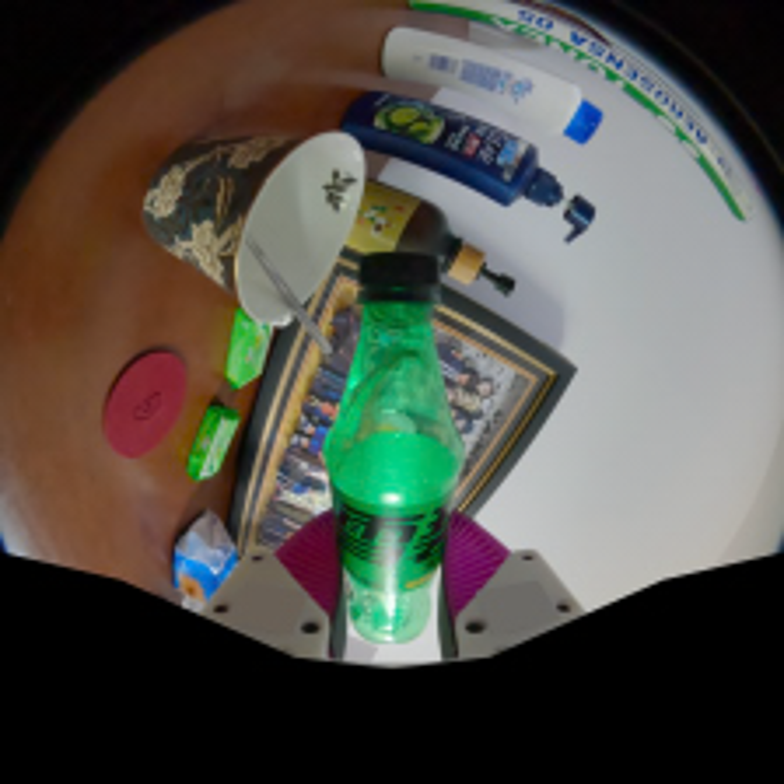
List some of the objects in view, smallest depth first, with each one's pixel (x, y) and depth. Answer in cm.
- black floral cup: [299, 201], 13.7 cm
- metal spoon: [285, 292], 14.2 cm
- red round coaster: [145, 404], 16.9 cm
- brown pump bottle: [386, 222], 22.2 cm
- green wrapped candy: [250, 341], 25.9 cm
- green wrapped candy: [215, 435], 26.8 cm
- blue and white packet: [204, 554], 28.8 cm
- framed photo: [502, 383], 37.6 cm

